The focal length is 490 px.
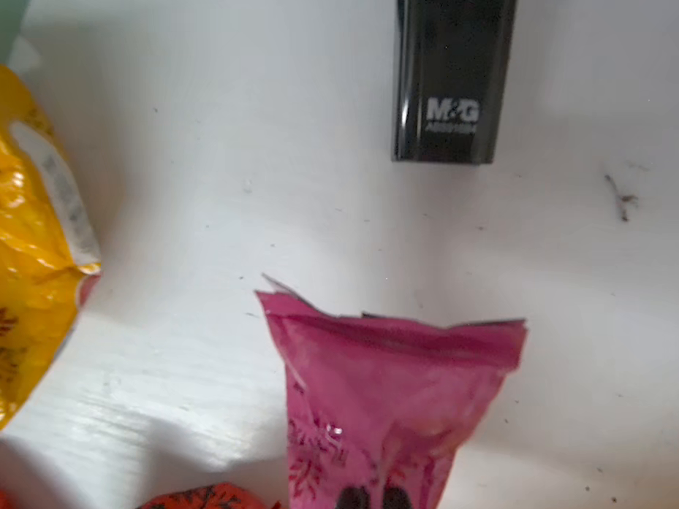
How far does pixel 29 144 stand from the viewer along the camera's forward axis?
0.418ft

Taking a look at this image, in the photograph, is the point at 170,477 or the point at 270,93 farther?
the point at 170,477

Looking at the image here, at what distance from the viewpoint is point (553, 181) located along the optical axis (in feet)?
0.51

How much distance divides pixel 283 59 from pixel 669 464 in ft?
0.60

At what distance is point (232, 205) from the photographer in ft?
0.53

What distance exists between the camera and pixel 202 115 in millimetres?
158

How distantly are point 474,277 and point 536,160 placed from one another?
0.04 metres

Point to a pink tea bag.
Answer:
(387, 399)

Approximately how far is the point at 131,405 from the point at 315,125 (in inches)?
4.33

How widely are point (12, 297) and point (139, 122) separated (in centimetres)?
6.0

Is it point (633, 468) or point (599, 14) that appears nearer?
point (599, 14)

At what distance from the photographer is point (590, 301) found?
0.16m

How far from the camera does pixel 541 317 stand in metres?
0.16

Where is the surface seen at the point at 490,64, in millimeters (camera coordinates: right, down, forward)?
(38, -44, 120)

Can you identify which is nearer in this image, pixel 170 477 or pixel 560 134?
pixel 560 134

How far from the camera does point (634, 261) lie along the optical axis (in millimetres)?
158

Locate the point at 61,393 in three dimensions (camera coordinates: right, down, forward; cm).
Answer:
(-9.6, 4.5, 17.6)

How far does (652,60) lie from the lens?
0.488 feet
